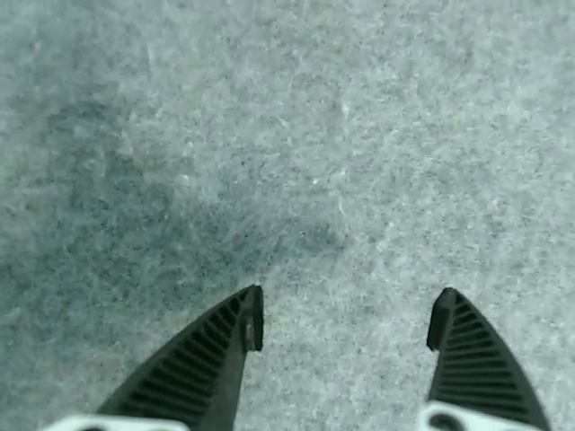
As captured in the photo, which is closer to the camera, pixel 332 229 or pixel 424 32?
pixel 332 229

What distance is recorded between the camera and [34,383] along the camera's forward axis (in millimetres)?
157

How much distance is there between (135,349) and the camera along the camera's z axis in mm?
160

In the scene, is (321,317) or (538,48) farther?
(538,48)

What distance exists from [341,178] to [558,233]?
0.099m

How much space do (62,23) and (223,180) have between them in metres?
0.103

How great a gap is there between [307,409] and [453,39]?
177mm

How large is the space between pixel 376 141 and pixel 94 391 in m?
0.154

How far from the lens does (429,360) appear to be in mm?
167

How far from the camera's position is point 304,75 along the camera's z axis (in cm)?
18.3

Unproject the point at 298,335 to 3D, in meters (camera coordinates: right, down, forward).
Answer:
(0.000, 0.048, 0.164)

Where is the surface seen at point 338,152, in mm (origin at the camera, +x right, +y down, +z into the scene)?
(17, -28, 176)

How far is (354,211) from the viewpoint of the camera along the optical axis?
17.2cm

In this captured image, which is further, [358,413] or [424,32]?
[424,32]

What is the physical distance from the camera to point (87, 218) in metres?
0.166

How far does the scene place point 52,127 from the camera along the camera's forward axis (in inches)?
6.78

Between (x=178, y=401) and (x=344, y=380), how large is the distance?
0.097 metres

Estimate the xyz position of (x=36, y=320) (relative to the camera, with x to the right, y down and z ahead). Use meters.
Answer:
(-0.104, 0.041, 0.160)

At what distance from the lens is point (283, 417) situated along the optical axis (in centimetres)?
16.0

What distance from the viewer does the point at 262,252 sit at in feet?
0.547

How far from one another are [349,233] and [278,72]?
7.9 cm
